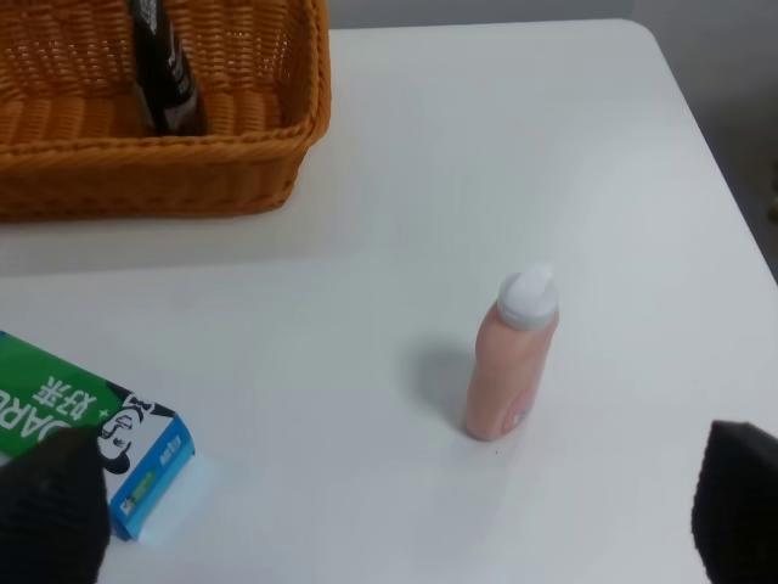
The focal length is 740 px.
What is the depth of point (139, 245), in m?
0.505
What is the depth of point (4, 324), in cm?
46.2
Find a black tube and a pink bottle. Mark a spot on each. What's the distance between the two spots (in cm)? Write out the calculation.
Black tube: at (164, 67), depth ≈ 48.0 cm
Pink bottle: at (509, 358), depth ≈ 35.8 cm
Difference in the image plane ≈ 26.9 cm
Depth difference = 48.0 - 35.8 = 12.2 cm
Straight-line distance = √(difference in the image plane² + depth difference²) = √(26.9² + 12.2²) = 29.5 cm
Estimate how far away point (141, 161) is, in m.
0.438
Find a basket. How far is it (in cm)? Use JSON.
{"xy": [147, 177], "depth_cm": 46.8}
